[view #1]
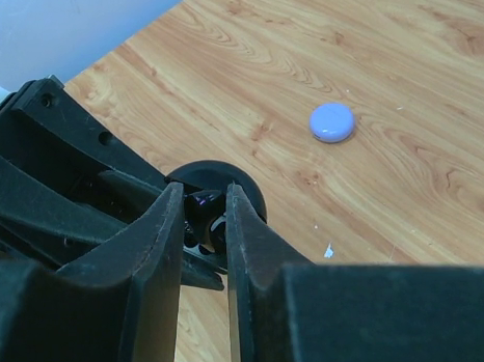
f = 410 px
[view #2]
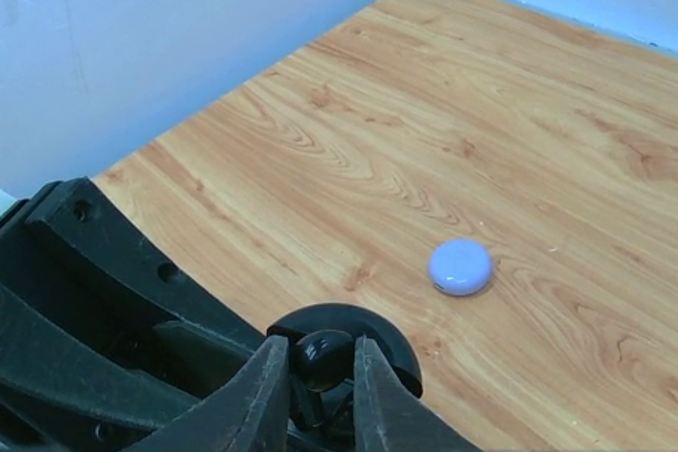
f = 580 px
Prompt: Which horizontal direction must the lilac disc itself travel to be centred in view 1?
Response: left

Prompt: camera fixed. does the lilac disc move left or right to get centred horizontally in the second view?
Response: left

